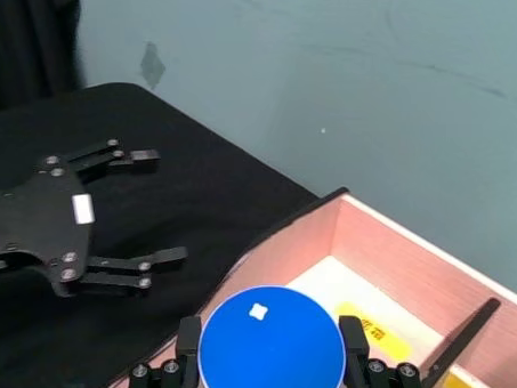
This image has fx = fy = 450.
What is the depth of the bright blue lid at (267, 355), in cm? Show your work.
Physical size ≈ 4.6 cm
Endpoints: (199, 355), (344, 355)
Size in the image = 344 - 199 = 145 px
Distance from the camera = focal length × physical size / size in the image = 450 × 4.6 / 145 = 14.3 cm
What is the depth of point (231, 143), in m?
0.616
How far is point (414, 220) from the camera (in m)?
0.450
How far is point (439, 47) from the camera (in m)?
0.363
